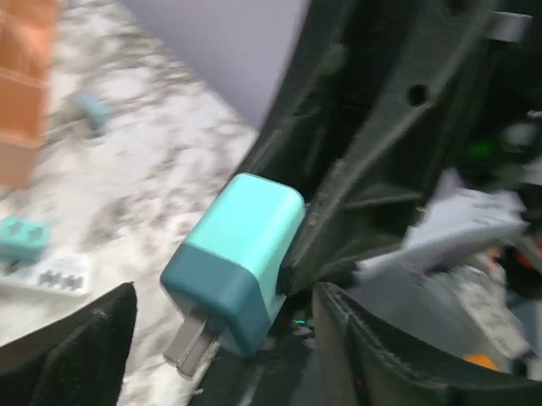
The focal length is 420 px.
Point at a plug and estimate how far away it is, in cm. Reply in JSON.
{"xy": [219, 275], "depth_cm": 12.1}
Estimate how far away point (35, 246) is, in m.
0.389
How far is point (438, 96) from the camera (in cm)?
14.8
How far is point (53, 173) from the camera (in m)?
0.514
